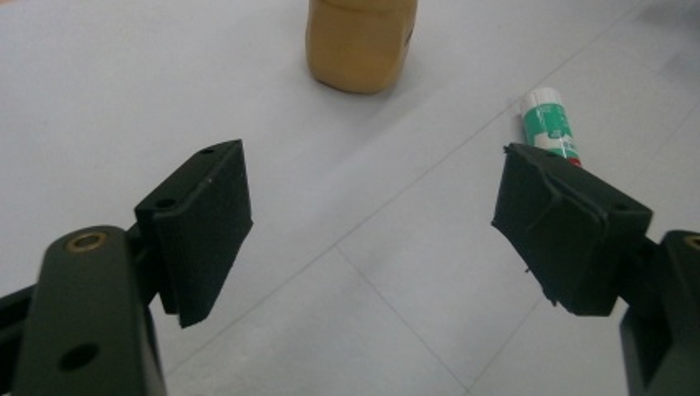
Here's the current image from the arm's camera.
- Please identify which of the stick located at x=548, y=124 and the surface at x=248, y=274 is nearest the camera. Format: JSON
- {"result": "surface at x=248, y=274"}
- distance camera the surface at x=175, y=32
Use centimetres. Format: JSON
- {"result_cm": 26.3}
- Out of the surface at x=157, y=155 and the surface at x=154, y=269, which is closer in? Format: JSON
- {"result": "surface at x=154, y=269"}
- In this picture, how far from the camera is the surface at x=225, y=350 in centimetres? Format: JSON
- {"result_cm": 15.5}
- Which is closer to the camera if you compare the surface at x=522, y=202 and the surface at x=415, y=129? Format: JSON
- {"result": "surface at x=522, y=202"}
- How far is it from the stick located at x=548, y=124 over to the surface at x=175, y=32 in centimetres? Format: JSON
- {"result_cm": 26.6}
